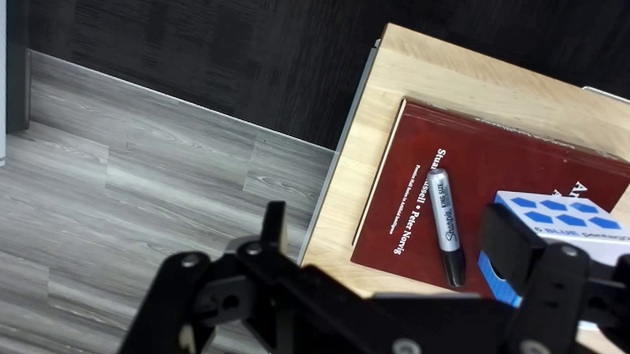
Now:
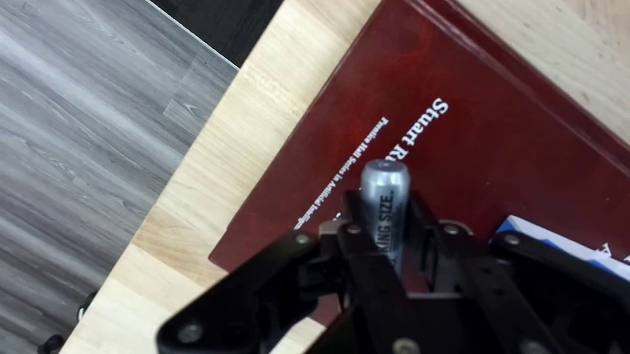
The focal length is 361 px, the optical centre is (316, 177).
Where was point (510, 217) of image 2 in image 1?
[498, 192]
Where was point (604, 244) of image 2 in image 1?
[554, 190]
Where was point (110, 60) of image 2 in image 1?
[195, 162]
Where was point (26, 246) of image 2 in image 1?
hidden
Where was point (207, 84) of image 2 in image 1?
[270, 156]
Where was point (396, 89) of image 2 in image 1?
[419, 151]
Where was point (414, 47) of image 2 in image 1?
[420, 132]
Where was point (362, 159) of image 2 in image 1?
[414, 186]
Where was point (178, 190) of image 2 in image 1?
[321, 231]
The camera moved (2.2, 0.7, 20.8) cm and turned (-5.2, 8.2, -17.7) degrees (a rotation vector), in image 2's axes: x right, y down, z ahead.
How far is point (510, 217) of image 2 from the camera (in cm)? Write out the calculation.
In image 1: (498, 192)
Lens distortion: small
Without the rotation = (498, 192) rotated by (5.2, -8.2, 17.7) degrees = (430, 203)
Shift in x = 430 − 510 = -80 px
Pixels from centre = 430 − 316 = 114 px
Depth = (focal length × move right − pixels from centre × move ahead) / shift = (361 × 2.2 − 114 × 20.8) / (-80) = (794.2 − 2371.2) / (-80) = -1577 / (-80) = 19.7 cm
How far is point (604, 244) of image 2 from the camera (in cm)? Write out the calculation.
In image 1: (554, 190)
Lens distortion: small
Without the rotation = (554, 190) rotated by (5.2, -8.2, 17.7) degrees = (476, 216)
Shift in x = 476 − 604 = -128 px
Pixels from centre = 476 − 316 = 160 px
Depth = (focal length × move right − pixels from centre × move ahead) / shift = (361 × 2.2 − 160 × 20.8) / (-128) = (794.2 − 3328) / (-128) = -2533.8 / (-128) = 19.8 cm
